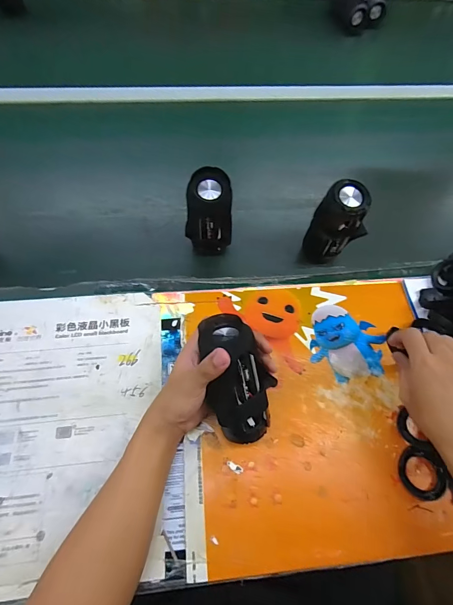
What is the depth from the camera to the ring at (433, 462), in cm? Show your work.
Edges: (425, 450), (425, 501)
Physical size across the line of sight ≈ 6.6 cm
Size in pixels = 501 - 450 = 51 px
Focal length ≈ 340 px
Distance = focal length × physical size / size in pixels = 340 × 6.6 / 51 = 44.0 cm
